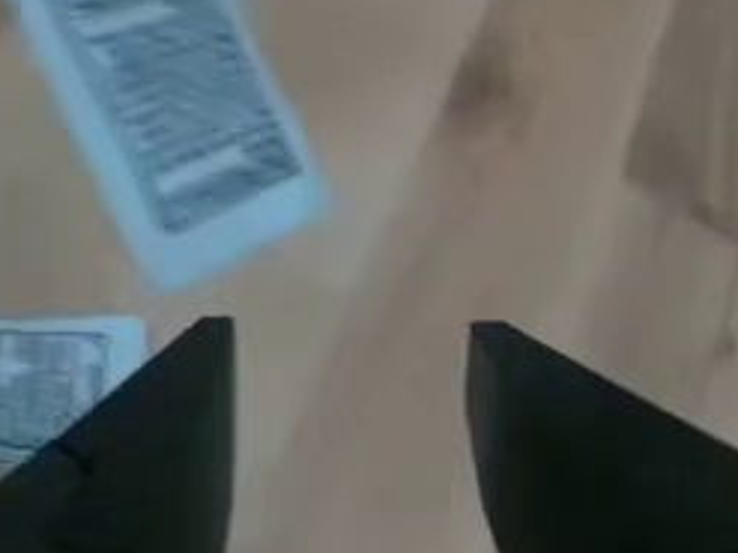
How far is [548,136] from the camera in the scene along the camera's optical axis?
8.69 inches

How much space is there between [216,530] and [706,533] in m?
0.045

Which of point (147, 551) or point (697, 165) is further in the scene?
point (697, 165)

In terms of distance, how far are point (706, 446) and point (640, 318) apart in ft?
0.453

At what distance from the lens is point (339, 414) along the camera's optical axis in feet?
0.605

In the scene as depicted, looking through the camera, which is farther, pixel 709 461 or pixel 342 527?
pixel 342 527

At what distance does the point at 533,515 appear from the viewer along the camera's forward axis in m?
0.091

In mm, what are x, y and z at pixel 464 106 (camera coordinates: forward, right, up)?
(216, 21, 38)

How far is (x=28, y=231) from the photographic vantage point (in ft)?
0.571

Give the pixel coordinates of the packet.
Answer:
(132, 22)

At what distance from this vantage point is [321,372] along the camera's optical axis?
0.186m

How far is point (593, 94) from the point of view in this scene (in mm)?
229

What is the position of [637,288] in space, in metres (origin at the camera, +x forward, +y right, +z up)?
(0.216, 0.056, -0.002)

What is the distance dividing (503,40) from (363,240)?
2.49 inches

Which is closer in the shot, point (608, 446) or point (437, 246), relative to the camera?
point (608, 446)

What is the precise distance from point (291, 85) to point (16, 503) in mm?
149

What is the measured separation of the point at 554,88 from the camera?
0.741ft

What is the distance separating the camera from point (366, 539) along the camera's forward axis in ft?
0.588
